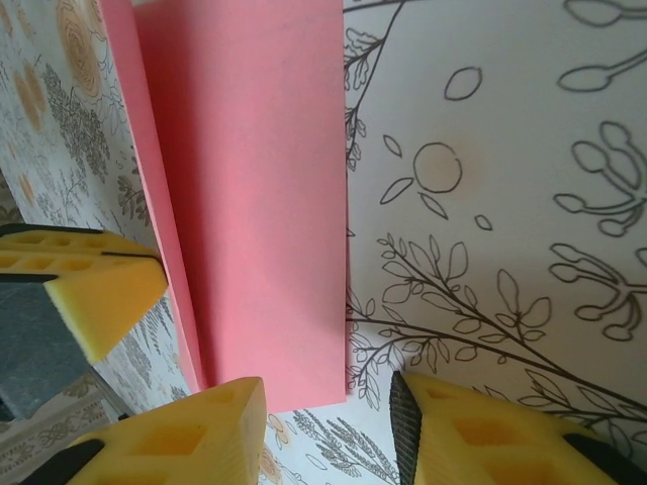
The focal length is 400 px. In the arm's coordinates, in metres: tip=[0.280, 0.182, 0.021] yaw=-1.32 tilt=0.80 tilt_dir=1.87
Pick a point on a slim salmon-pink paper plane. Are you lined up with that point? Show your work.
Slim salmon-pink paper plane: at (237, 113)
Where the gripper would land if it went straight down: (365, 365)
Error right in the picture ~ -0.043 m
Error up in the picture ~ 0.057 m
Picture right, in the arm's axes = (cos(yaw), sin(yaw)) = (cos(-1.32), sin(-1.32)) = (0.248, -0.969)
Picture up, in the arm's axes = (-sin(yaw), cos(yaw)) = (0.969, 0.248)
Move = error right * picture right + error up * picture up = -0.043 * (0.248, -0.969) + 0.057 * (0.969, 0.248) = (0.045, 0.056) m
Target = tip + move = (0.280, 0.182) + (0.045, 0.056) = (0.325, 0.238) m
Distance to move = sqrt(0.045**2 + 0.056**2) = 0.072 m
Lined up (within 0.02 m)? 0.072 >= 0.02, so no
